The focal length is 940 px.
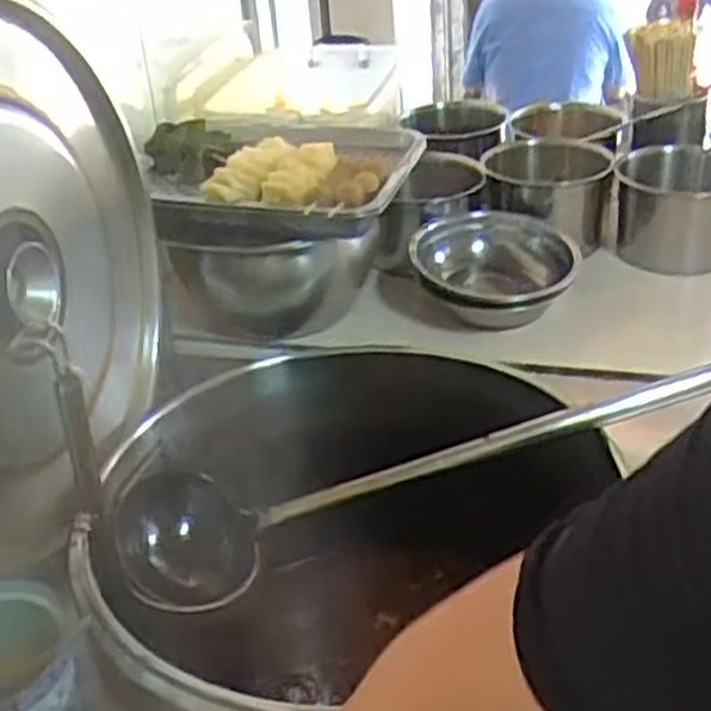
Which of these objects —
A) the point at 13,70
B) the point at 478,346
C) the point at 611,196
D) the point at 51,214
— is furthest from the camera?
the point at 611,196

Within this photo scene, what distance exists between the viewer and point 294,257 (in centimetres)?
106.7

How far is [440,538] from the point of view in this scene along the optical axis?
1.124m

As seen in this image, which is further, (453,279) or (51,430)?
(453,279)

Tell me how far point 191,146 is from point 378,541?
0.521 meters

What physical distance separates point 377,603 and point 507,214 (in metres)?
0.540

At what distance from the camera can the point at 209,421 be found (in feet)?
3.102

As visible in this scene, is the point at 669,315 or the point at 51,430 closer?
the point at 51,430

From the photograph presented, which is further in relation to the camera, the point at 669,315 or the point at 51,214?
the point at 669,315

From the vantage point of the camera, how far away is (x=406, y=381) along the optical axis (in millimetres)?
994

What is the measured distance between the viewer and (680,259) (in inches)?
51.28

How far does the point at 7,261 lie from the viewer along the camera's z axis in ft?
2.539

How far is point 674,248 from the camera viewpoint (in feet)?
4.286

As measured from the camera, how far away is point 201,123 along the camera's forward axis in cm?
121.2

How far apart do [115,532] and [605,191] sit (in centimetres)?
86.7

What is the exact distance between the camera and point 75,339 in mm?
1052

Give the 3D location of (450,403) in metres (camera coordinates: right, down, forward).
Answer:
(0.101, 0.051, 1.003)

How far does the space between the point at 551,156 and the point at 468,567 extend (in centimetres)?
65.3

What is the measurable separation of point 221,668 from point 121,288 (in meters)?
0.428

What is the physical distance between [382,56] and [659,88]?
0.503 m

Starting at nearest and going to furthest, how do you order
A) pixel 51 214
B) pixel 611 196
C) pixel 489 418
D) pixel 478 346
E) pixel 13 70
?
pixel 13 70, pixel 51 214, pixel 489 418, pixel 478 346, pixel 611 196

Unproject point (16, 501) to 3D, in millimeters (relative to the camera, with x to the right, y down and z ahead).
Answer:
(-271, 117, 754)

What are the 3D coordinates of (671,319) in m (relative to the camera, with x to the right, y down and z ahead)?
(0.426, -0.049, 1.271)
